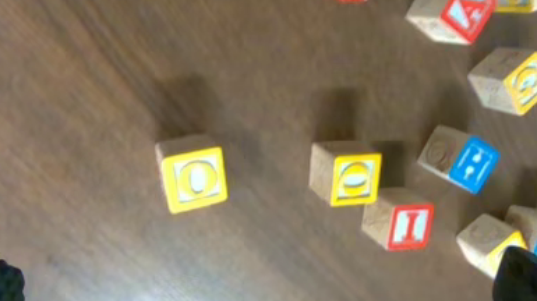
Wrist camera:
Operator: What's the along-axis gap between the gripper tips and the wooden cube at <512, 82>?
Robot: 192 millimetres.
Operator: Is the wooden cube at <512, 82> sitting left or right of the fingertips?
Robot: Right.
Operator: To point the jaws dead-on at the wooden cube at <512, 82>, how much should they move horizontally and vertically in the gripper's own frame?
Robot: 167 millimetres to the right, then 27 millimetres down.
